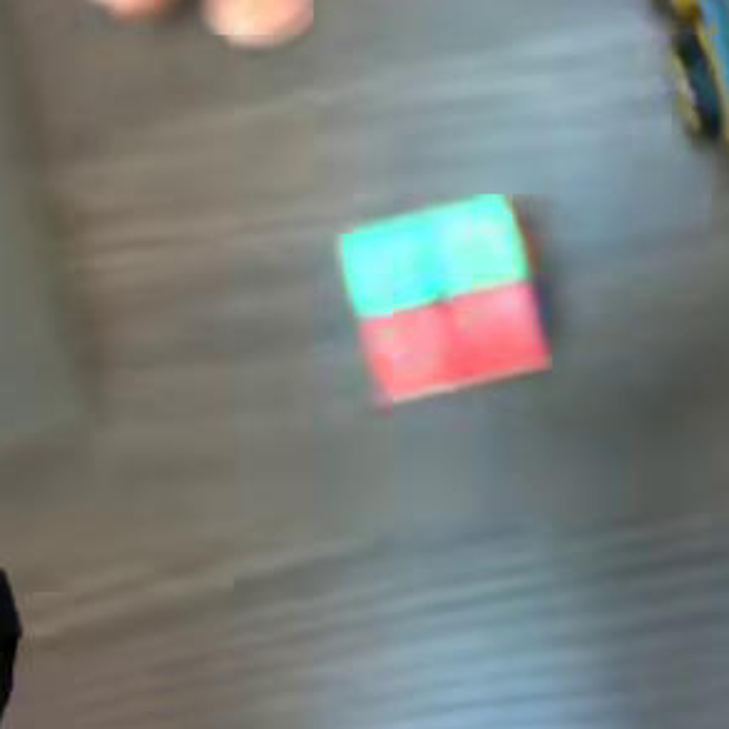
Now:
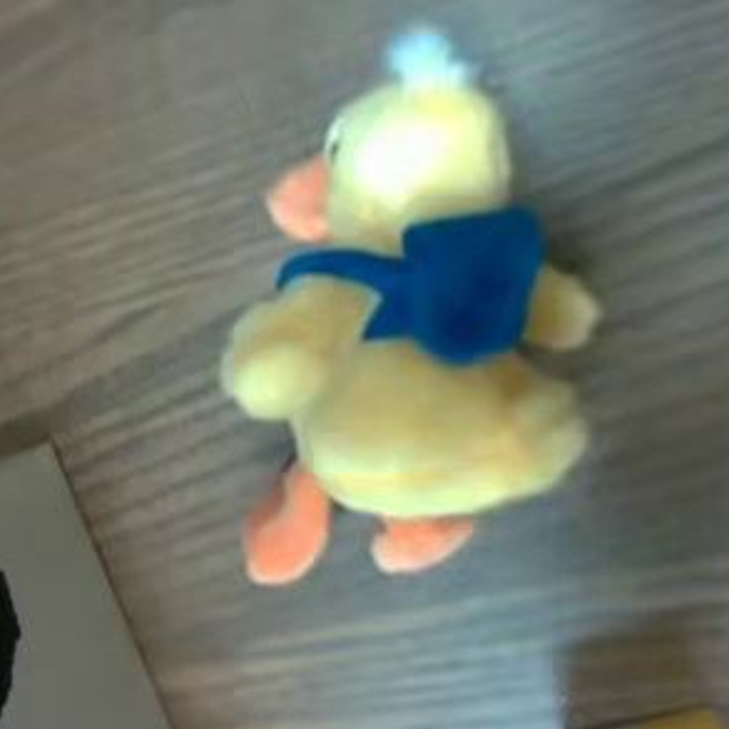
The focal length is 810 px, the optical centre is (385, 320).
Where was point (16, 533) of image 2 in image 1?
out of view
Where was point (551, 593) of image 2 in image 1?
[403, 97]
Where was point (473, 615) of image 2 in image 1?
[336, 120]
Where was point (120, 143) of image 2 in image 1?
out of view
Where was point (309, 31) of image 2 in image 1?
out of view
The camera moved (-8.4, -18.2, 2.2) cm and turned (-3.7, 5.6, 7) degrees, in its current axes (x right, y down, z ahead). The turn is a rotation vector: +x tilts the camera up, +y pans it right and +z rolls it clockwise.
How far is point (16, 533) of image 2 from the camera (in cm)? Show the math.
Same point in image 1: out of view, so can't triangulate
Estimated depth ≈ 24.0 cm
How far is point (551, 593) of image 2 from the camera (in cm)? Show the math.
Same point in image 1: (403, 97)
Lens distortion: small
With the camera's turn undone = (403, 97) rotated by (3.7, -5.6, -7) degrees = (292, 43)
Disparity in y = 43 − 593 = -550 px
Pixels from centre = 43 − 320 = -277 px
Depth = (focal length × move down − pixels from centre × move ahead) ÷ disparity = (810 × (-18.2) − (-277) × 2.2) ÷ (-550) = (-14742 − (-609.4)) ÷ (-550) = -14132.6 ÷ (-550) = 25.7 cm
